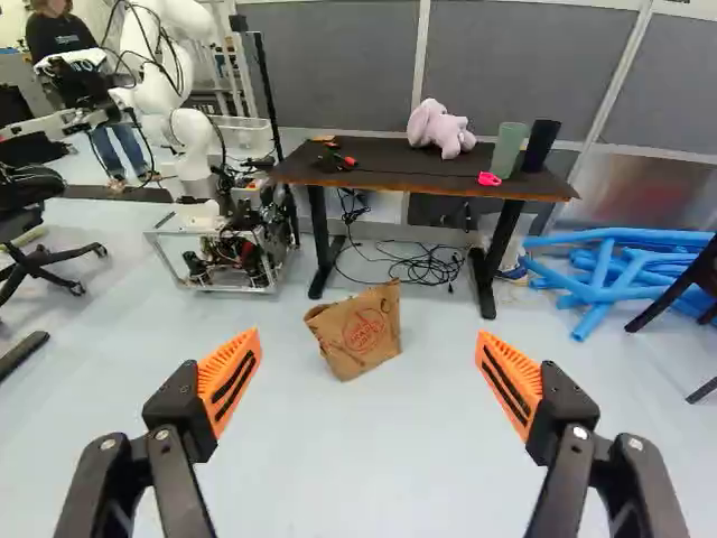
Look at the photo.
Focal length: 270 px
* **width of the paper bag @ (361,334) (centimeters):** 33.3
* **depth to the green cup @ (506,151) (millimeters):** 905
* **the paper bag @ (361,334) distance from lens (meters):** 1.034
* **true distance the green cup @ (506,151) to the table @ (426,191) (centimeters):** 29.7
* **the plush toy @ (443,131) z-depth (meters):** 1.117
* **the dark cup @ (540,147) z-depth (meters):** 0.969
